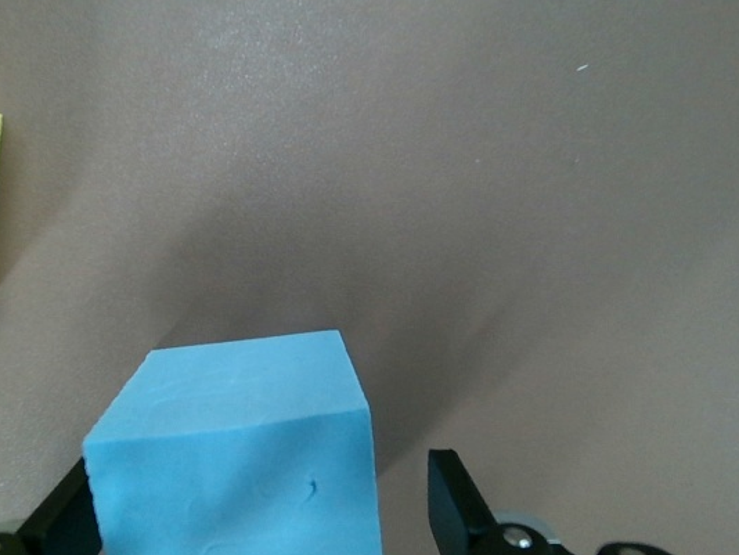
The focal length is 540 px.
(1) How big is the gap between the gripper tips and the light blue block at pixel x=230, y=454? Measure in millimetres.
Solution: 59 mm.
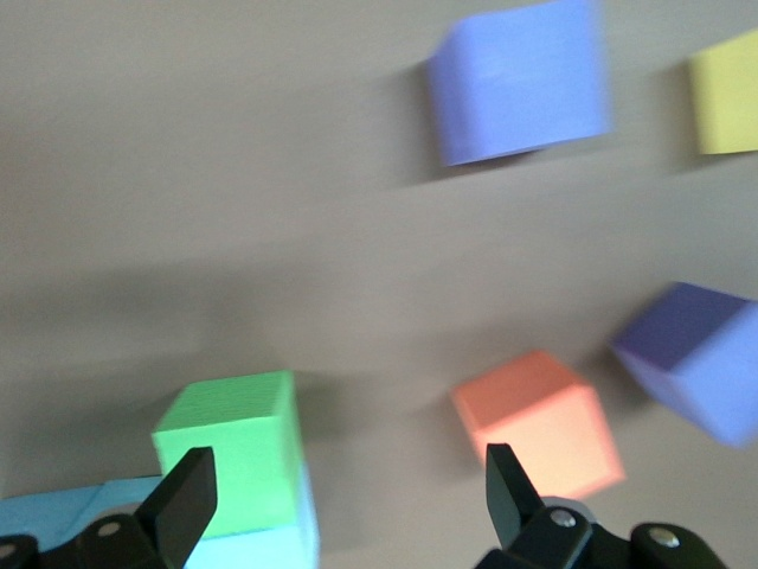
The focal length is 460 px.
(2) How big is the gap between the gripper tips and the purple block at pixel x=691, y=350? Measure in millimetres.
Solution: 198 mm.
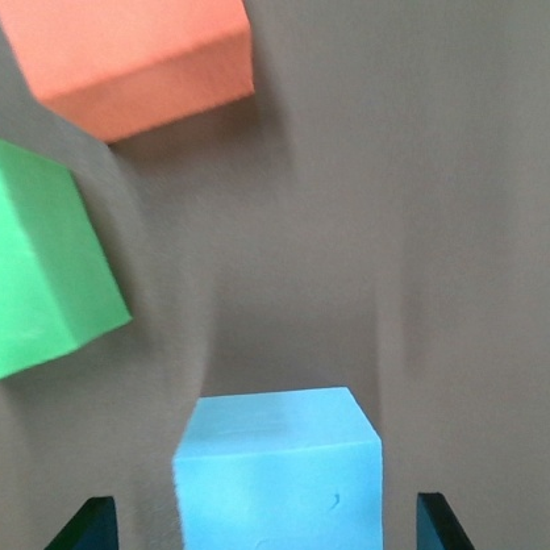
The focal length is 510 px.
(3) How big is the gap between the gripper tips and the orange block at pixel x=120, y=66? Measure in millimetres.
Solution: 135 mm.
